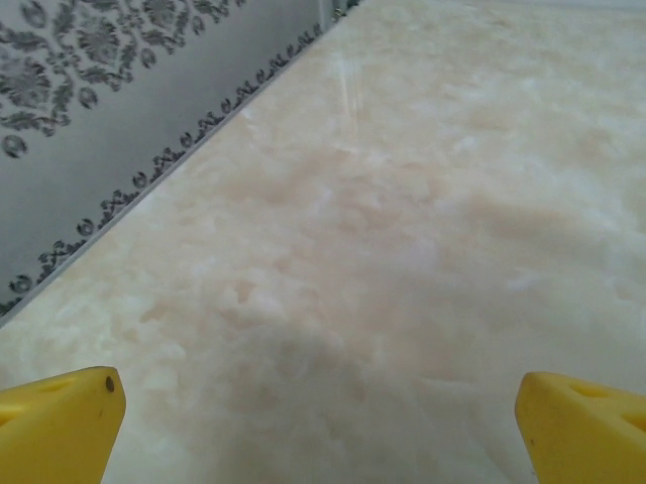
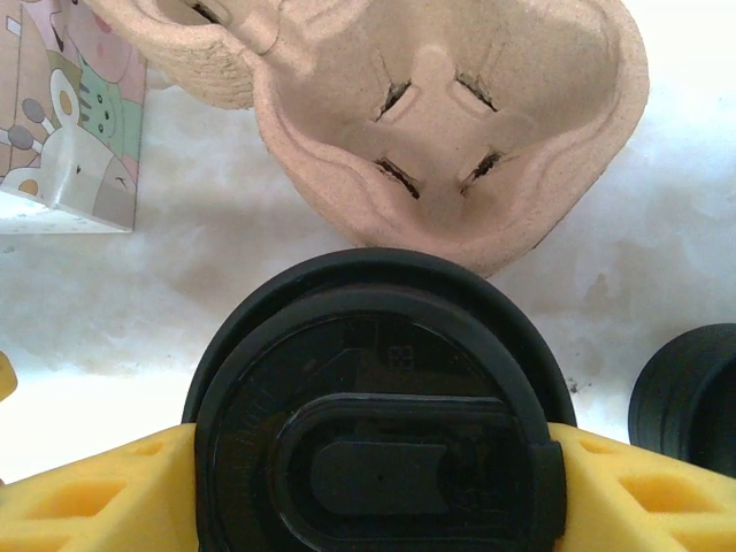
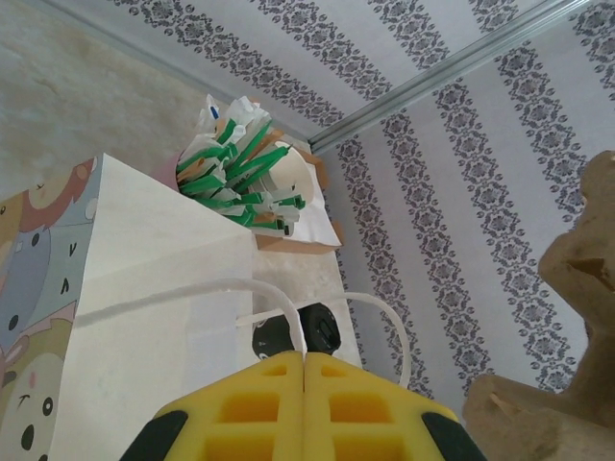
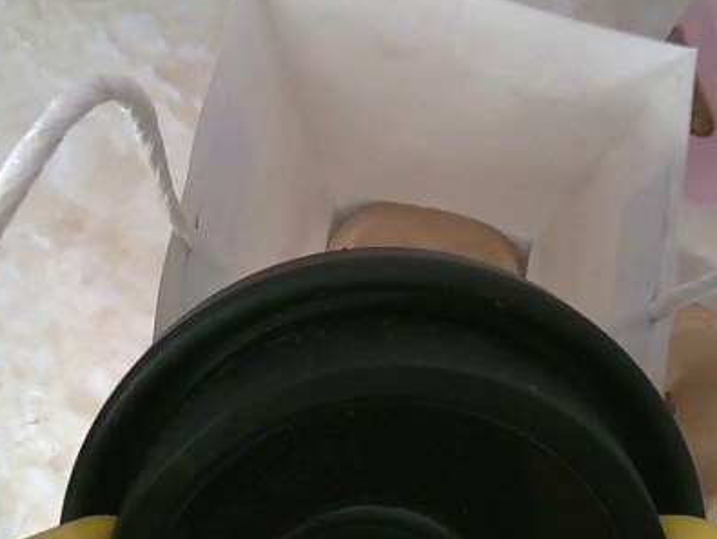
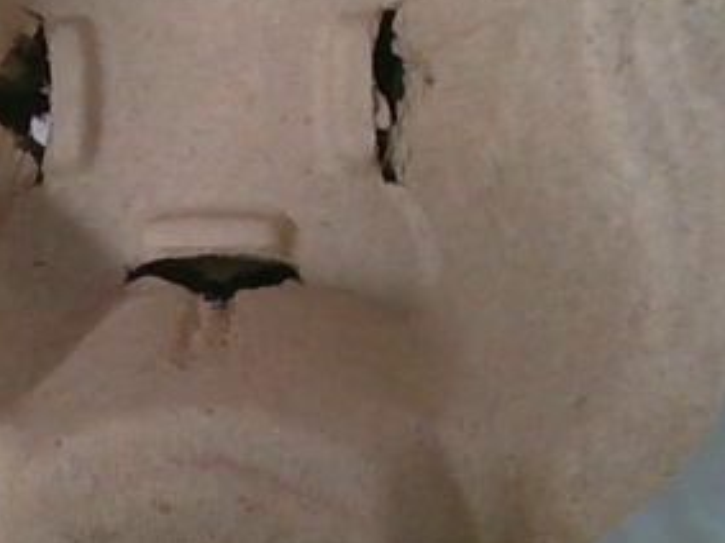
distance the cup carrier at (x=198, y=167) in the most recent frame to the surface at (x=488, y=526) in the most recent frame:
55mm.
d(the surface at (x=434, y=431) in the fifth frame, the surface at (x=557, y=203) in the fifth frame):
26mm.
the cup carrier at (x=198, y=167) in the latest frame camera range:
126mm.
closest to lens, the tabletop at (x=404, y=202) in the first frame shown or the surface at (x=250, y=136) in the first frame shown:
The tabletop at (x=404, y=202) in the first frame shown.
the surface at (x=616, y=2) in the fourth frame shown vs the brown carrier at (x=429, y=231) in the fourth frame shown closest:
The brown carrier at (x=429, y=231) in the fourth frame shown.
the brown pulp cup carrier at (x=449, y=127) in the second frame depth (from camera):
173mm.
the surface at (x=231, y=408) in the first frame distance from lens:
167mm.
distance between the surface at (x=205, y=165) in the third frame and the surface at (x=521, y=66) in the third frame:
726mm.
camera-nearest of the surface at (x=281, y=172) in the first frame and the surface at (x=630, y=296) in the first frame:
The surface at (x=630, y=296) in the first frame.
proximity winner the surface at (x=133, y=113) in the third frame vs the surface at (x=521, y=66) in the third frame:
The surface at (x=133, y=113) in the third frame.
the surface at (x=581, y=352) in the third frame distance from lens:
638mm.
